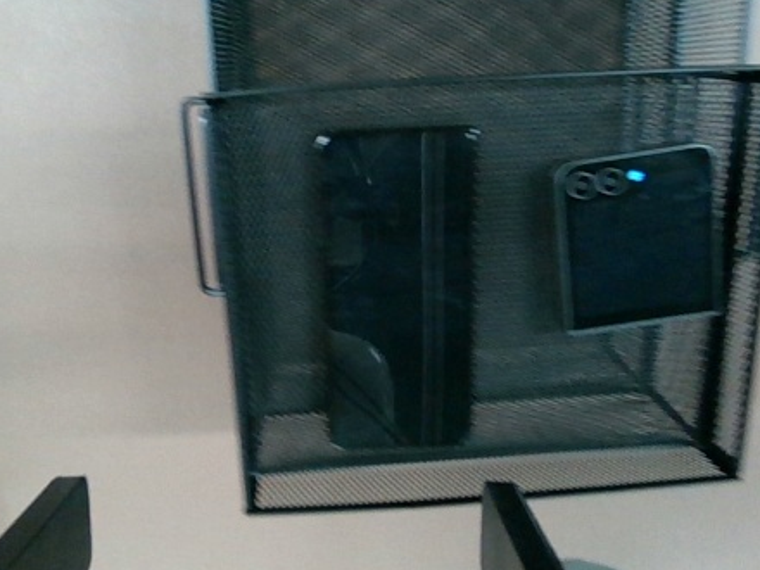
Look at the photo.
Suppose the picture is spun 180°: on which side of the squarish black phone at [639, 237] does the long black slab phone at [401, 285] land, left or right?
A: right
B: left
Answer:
A
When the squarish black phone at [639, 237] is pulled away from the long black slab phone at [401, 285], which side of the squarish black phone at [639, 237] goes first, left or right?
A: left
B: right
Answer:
B
